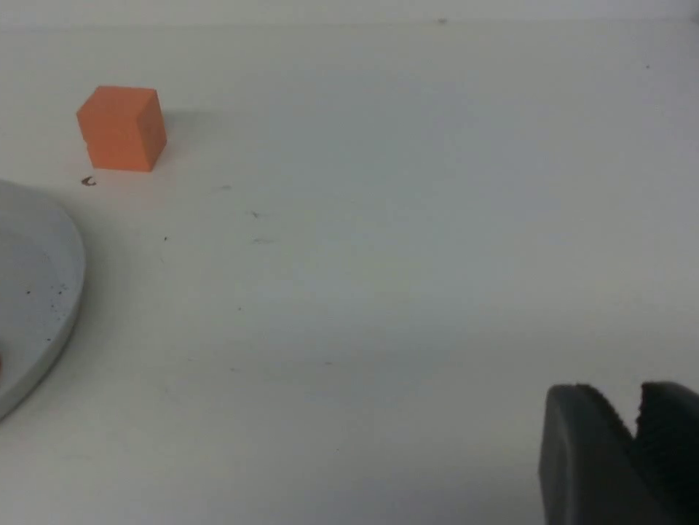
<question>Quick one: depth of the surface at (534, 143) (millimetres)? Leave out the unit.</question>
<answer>409</answer>
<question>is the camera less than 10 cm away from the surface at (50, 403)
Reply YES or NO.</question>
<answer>NO.</answer>
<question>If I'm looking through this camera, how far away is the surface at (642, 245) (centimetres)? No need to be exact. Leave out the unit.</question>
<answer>34</answer>
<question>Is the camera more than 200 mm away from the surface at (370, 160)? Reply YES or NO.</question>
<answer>YES.</answer>
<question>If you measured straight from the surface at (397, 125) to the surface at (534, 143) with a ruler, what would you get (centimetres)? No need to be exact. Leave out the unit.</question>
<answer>9</answer>
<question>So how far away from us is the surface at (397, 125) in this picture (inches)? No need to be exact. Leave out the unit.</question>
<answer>17</answer>
